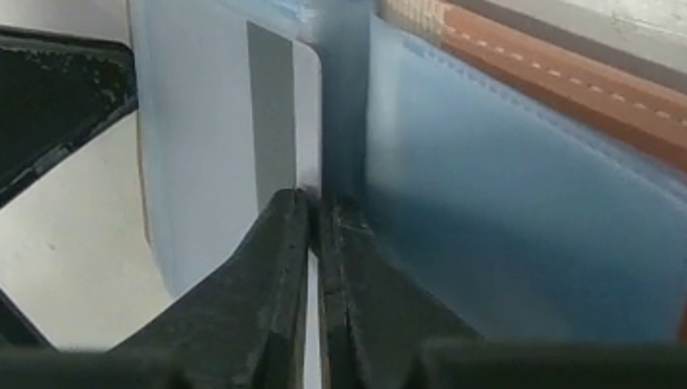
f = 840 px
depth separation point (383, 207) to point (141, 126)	6cm
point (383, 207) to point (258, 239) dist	3cm
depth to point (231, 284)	10cm
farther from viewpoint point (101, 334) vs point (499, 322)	point (101, 334)
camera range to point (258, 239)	12cm
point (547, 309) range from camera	13cm
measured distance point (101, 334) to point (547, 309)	22cm
